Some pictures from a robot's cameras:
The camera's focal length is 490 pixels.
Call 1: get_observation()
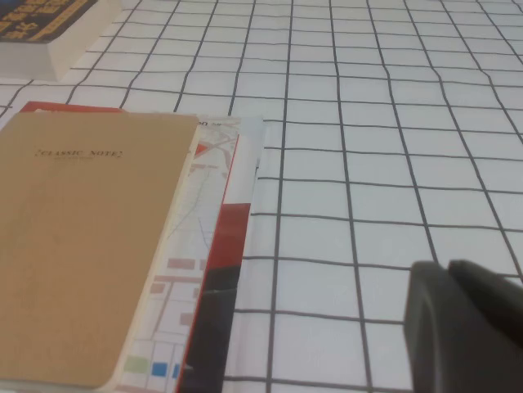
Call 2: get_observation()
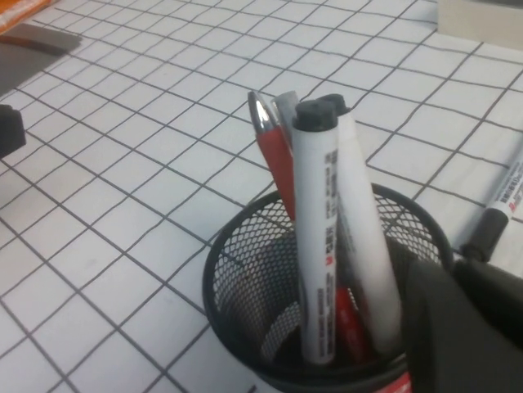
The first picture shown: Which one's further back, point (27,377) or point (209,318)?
point (209,318)
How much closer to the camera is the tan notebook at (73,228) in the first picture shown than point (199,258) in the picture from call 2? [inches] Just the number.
2.0
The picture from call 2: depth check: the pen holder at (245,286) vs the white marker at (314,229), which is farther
pen holder
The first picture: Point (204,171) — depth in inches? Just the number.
13.3
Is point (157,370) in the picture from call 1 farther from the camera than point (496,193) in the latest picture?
nope
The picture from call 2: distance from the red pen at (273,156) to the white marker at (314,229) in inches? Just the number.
1.5
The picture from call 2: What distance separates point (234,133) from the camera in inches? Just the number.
16.8
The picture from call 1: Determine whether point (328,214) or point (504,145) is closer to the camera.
point (328,214)
